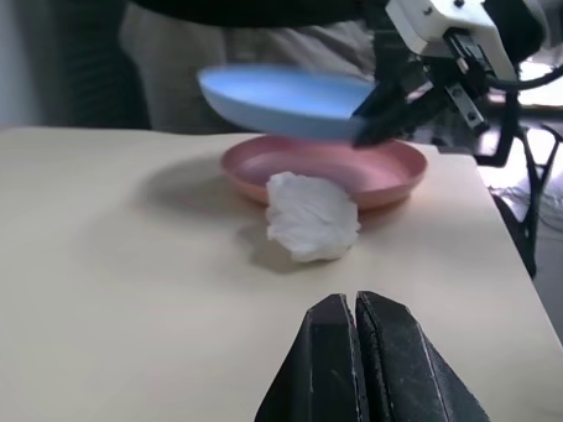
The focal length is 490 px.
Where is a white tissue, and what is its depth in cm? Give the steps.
Location: (312, 214)
Edges: (267, 217), (356, 217)
Span in the image = 356 - 267 = 89 px
True span ≈ 5.9 cm
Depth = focal length · true span / span in the image = 490 · 5.9 / 89 = 32.5 cm
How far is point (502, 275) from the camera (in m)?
0.312
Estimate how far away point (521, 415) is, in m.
0.212
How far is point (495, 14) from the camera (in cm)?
29.9
